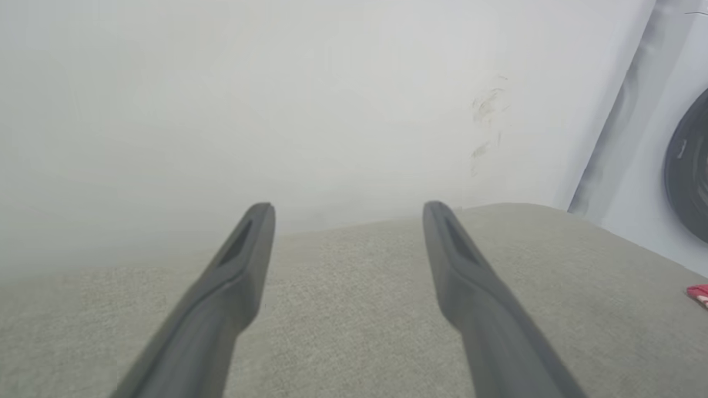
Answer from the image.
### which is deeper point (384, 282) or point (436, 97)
point (436, 97)

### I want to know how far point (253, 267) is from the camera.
3.3 in

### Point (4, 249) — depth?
15.2 in

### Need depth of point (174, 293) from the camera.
10.1 in

